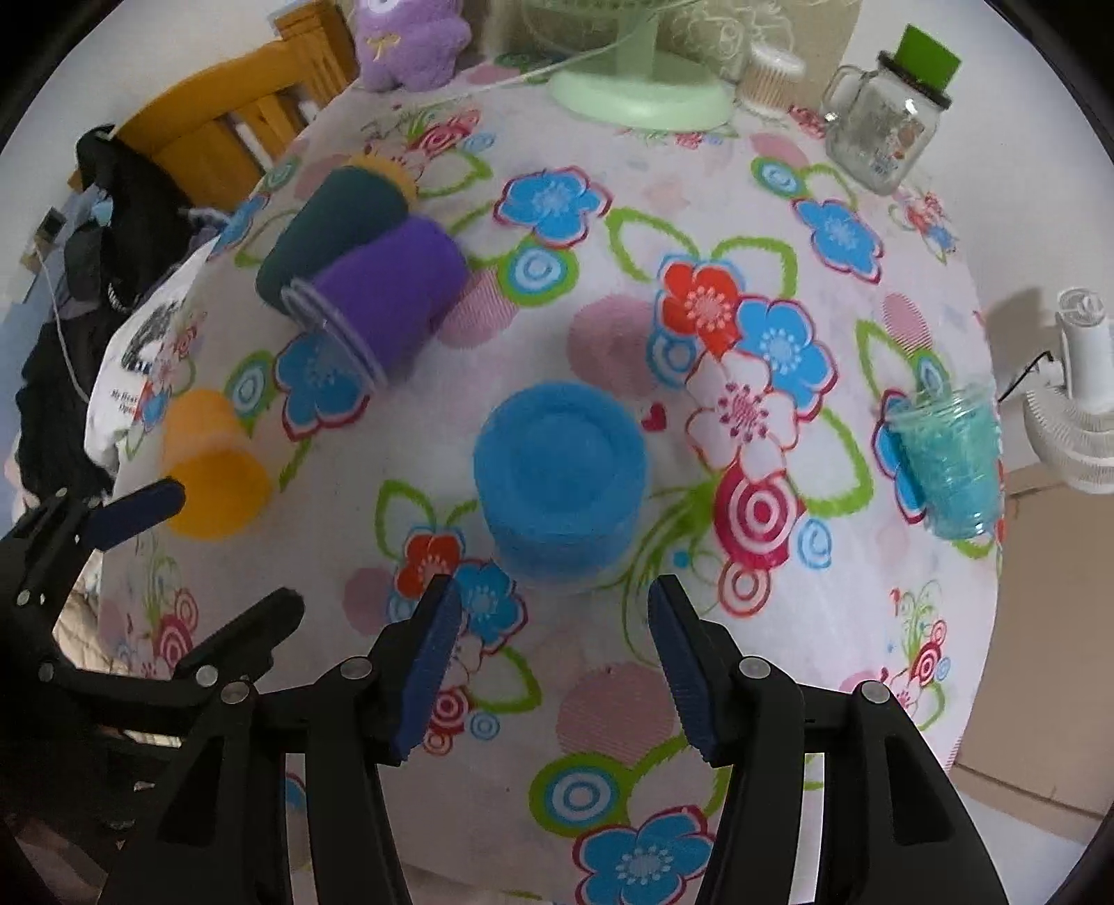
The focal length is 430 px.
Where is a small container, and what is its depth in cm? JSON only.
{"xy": [558, 463], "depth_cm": 12.6}
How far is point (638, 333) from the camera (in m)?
0.224
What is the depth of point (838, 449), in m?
0.205
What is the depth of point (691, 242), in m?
0.236
